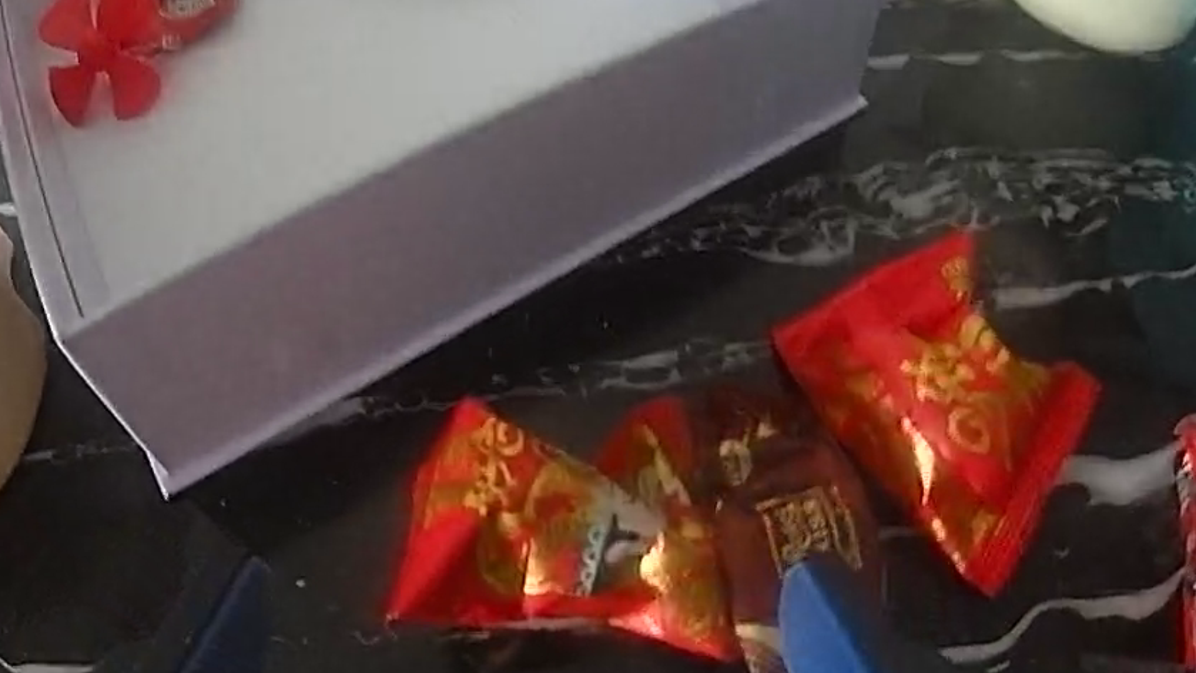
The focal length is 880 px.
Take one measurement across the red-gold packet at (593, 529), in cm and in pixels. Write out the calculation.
Physical span ≈ 5.4 cm
Edges: (413, 508), (714, 544)
Span in pixels = √((714 − 413)² + (544 − 508)²) = 303 px
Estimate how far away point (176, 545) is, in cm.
17.9
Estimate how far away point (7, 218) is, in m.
0.244
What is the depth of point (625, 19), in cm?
27.4
